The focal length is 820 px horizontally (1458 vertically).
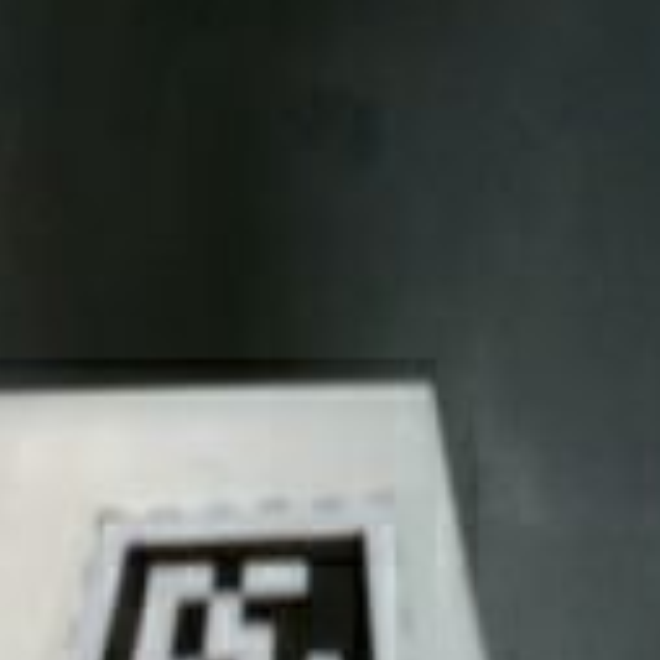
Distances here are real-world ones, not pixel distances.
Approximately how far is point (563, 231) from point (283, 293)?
0.153 feet

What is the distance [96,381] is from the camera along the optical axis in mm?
140

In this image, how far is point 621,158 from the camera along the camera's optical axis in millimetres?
134

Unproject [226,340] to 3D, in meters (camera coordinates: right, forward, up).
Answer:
(-0.018, 0.139, -0.001)

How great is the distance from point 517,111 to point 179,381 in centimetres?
6.1

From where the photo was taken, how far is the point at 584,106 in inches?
5.19

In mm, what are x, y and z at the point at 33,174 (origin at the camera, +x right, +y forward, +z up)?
(-48, 132, 14)

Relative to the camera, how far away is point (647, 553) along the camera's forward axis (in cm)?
14.8

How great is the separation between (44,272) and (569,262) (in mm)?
87

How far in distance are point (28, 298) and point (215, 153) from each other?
0.114 feet

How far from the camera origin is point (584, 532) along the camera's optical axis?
0.147m

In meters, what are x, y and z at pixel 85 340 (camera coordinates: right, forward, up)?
(-0.041, 0.138, -0.001)

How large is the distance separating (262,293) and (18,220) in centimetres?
4.0

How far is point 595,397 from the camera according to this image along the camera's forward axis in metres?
0.142

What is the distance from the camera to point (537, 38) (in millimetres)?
129

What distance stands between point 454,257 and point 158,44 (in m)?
0.052

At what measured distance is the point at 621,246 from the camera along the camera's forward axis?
137 millimetres

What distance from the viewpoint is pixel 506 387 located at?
141 mm
